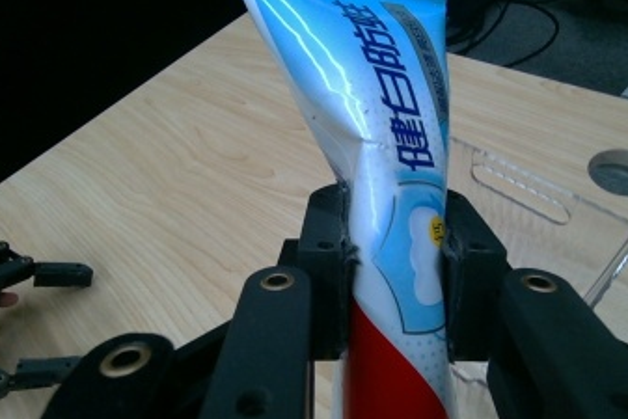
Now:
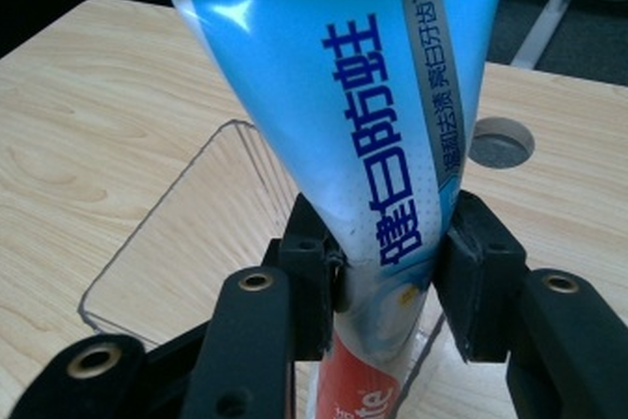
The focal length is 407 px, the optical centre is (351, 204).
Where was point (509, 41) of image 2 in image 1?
[624, 69]
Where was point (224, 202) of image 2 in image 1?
hidden
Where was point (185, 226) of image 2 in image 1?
hidden
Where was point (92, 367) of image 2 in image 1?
on the gripper
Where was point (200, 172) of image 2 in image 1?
hidden
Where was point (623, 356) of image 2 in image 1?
on the gripper
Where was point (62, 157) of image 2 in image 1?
[237, 139]
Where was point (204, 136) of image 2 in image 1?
hidden
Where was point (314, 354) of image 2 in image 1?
on the gripper
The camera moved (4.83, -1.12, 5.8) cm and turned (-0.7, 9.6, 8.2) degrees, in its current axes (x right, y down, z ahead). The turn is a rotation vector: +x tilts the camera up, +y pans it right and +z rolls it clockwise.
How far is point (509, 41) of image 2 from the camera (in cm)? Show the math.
Same point in image 1: (624, 69)
Lens distortion: small
Without the rotation = (624, 69) rotated by (0.7, -9.6, -8.2) degrees = (516, 45)
Shift in x = 516 − 509 = 7 px, too small to triangulate
Estimated depth ≈ 130.8 cm
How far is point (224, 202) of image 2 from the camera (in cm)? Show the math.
Same point in image 1: hidden, so can't triangulate
Estimated depth ≈ 17.6 cm
